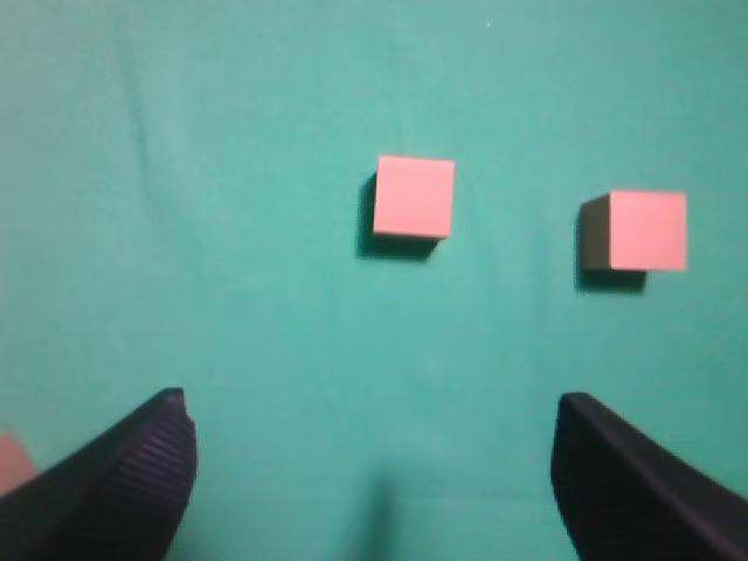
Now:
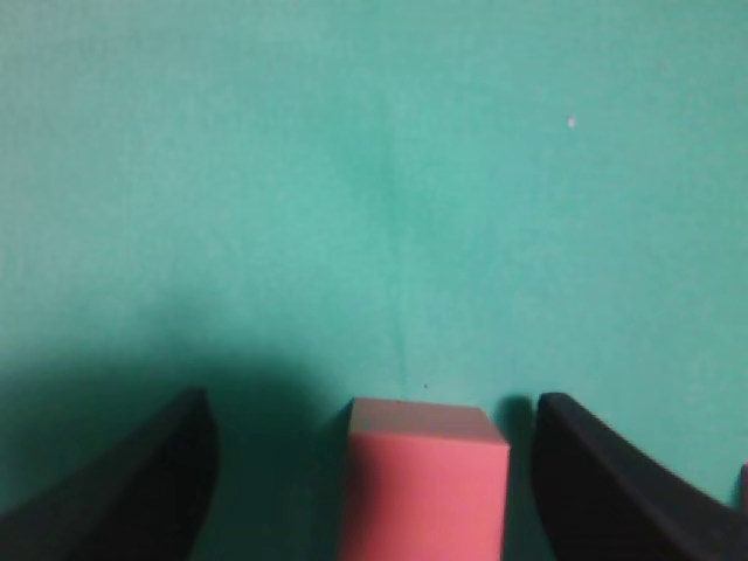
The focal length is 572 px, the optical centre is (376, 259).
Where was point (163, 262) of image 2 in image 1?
[271, 93]
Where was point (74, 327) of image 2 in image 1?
[224, 128]
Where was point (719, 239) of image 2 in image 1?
[567, 81]
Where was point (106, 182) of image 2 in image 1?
[240, 51]
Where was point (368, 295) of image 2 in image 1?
[383, 111]
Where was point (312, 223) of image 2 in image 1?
[352, 73]
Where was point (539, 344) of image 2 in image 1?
[473, 135]
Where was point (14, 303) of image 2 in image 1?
[191, 115]
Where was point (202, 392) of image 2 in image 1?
on the gripper
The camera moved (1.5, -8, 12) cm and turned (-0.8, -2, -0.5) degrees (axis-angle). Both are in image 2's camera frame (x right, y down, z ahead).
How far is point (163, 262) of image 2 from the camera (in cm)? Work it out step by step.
Match in image 1: (271, 93)
Lens distortion: small
Corrected for the turn = (271, 93) rotated by (0.8, 2, 0.5) degrees = (293, 84)
Parallax in y = 84 - 262 = -178 px
Pixels from centre = 84 - 259 = -175 px
Depth = (focal length · move down - pixels from centre · move ahead) / parallax = (572 · (-8) - (-175) · 12) / (-178) = (-4576 - (-2100)) / (-178) = -2476 / (-178) = 13.9 cm
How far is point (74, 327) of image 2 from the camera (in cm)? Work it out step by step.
Match in image 1: (224, 128)
Lens distortion: small
Corrected for the turn = (224, 128) rotated by (0.8, 2, 0.5) degrees = (246, 119)
Parallax in y = 119 - 327 = -208 px
Pixels from centre = 119 - 259 = -140 px
Depth = (focal length · move down - pixels from centre · move ahead) / parallax = (572 · (-8) - (-140) · 12) / (-208) = (-4576 - (-1680)) / (-208) = -2896 / (-208) = 13.9 cm
